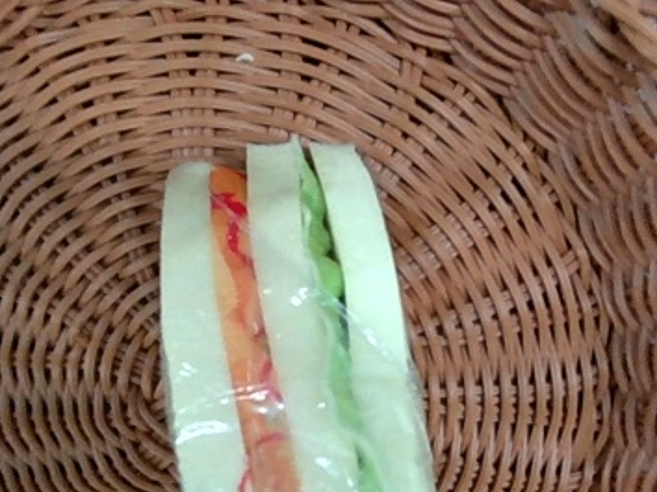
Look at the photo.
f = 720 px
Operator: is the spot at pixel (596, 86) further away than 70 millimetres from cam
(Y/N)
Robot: Y.
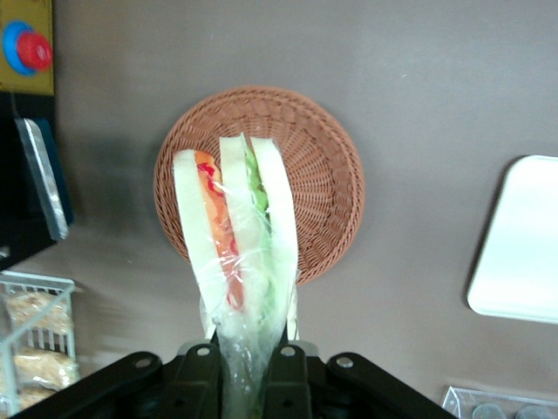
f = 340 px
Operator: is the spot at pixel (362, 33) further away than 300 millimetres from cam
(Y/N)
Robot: Y.
